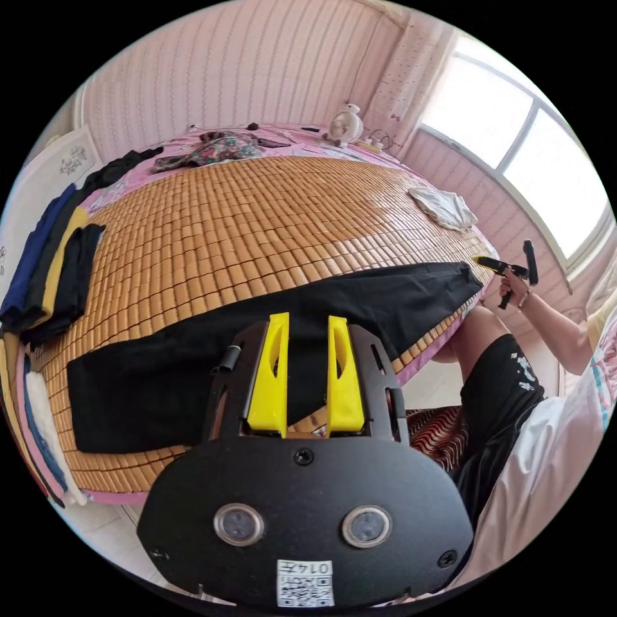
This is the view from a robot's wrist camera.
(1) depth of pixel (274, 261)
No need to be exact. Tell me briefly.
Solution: The z-distance from the camera to pixel (274, 261) is 33 cm.
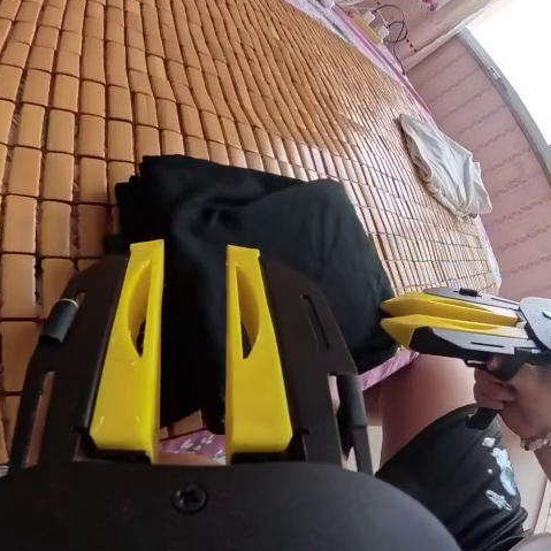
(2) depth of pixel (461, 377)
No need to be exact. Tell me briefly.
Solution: The z-distance from the camera to pixel (461, 377) is 48 cm.
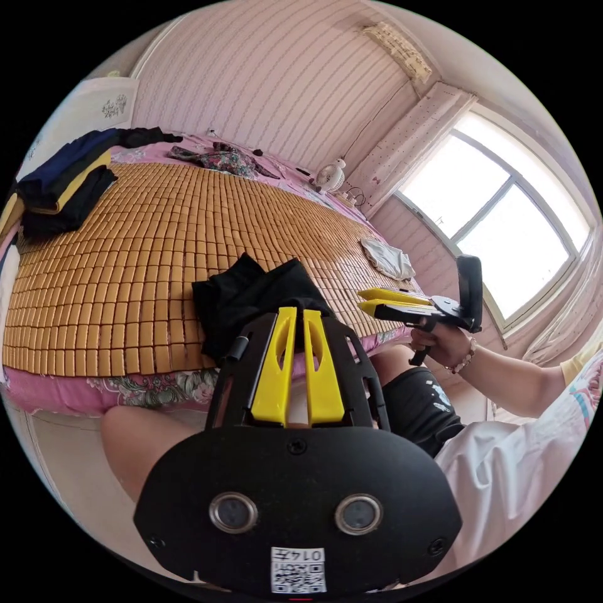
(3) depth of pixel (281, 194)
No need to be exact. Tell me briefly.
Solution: The z-distance from the camera to pixel (281, 194) is 81 cm.
